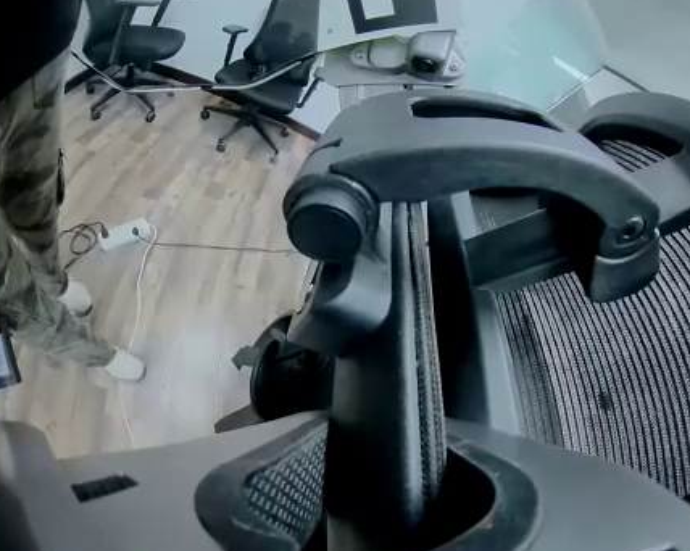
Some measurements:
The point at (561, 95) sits 1.32 metres from the camera.
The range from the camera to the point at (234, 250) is 1.12 metres.
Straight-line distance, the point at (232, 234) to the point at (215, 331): 0.49 metres.
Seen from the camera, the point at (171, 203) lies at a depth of 1.05 metres.
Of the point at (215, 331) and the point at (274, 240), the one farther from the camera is the point at (274, 240).
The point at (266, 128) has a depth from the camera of 1.69 metres.
